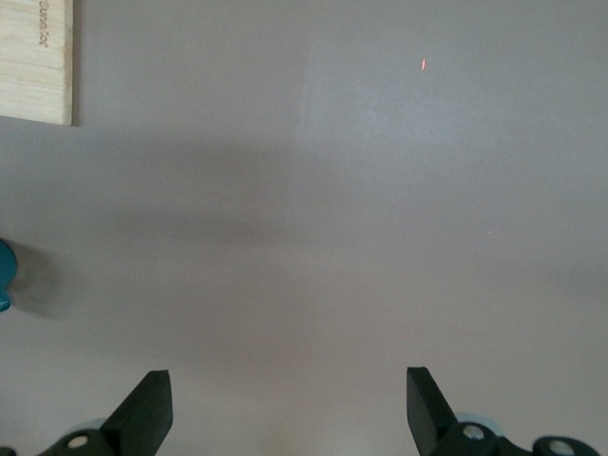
Estimate how far from the lens point (244,213) is. Tell me briefly. Answer: Depth: 51.7 cm.
Camera-to-point (120,346) range? Tell me briefly. Answer: 56.6 cm from the camera.
Give me the range from the camera to point (605,119). Tell me briefly. Answer: Roughly 47.9 cm from the viewpoint.
I need to know: is point (229,373) over 100 cm from the camera? Answer yes or no. Answer: No
In this picture, how far from the camera is point (131,299)? Tell me briefly. Answer: Roughly 54.8 cm from the viewpoint.
